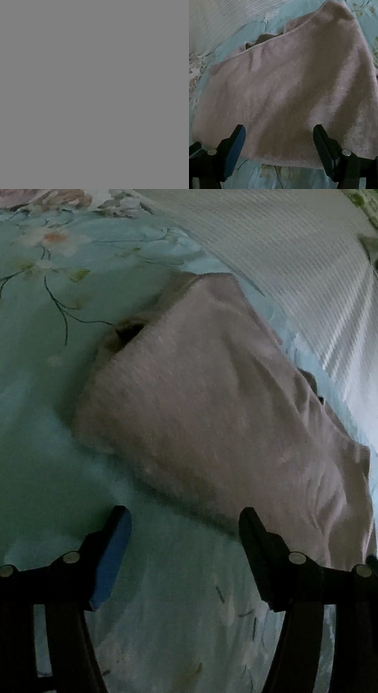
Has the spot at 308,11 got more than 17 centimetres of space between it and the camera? yep
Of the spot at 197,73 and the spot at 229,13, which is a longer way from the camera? the spot at 197,73
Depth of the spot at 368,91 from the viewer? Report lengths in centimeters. 11.9 centimetres
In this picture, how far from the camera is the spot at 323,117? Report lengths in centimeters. 14.7 centimetres
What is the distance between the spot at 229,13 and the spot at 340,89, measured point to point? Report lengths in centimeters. 53.3 centimetres
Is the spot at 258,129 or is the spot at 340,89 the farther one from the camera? the spot at 258,129
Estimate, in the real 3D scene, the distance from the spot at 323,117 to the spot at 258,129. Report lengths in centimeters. 11.2 centimetres
